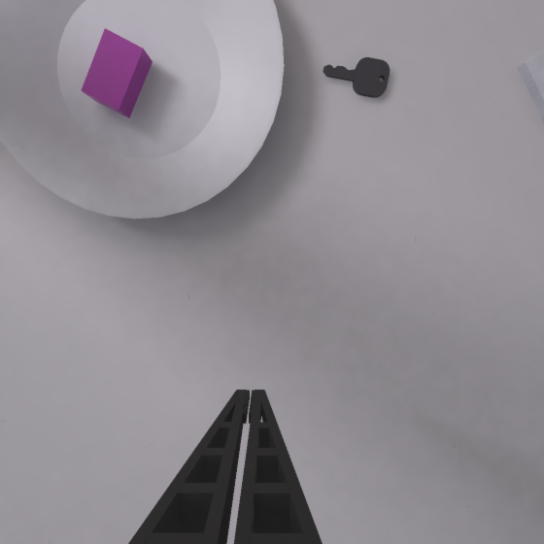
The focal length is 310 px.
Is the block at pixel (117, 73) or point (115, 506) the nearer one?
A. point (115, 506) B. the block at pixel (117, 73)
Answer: B
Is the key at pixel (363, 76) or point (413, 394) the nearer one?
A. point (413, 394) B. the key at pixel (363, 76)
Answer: B
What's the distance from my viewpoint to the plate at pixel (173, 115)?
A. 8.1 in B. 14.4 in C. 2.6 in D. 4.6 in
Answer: A
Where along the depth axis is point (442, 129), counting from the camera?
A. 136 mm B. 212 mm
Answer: B
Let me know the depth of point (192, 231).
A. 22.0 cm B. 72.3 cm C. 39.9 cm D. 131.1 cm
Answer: A
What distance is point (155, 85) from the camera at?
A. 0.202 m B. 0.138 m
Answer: A
